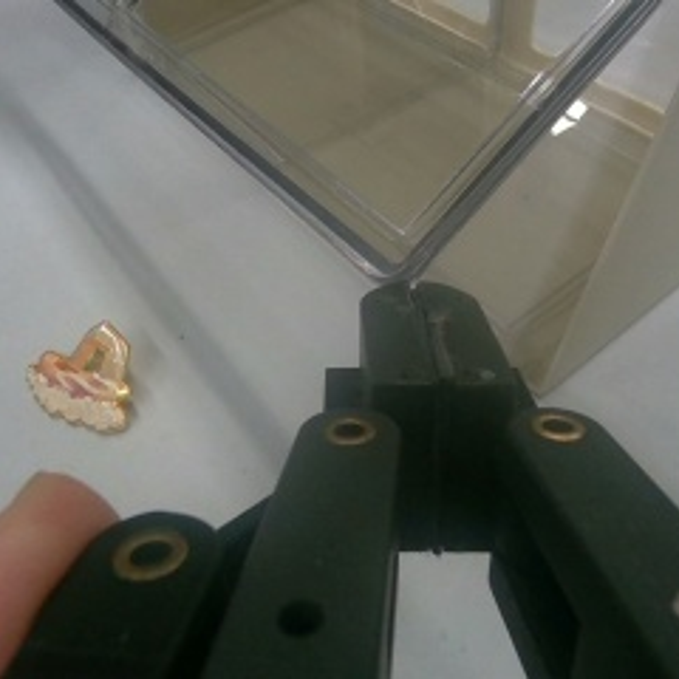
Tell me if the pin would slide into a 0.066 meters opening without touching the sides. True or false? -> true
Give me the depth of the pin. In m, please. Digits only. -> 0.180
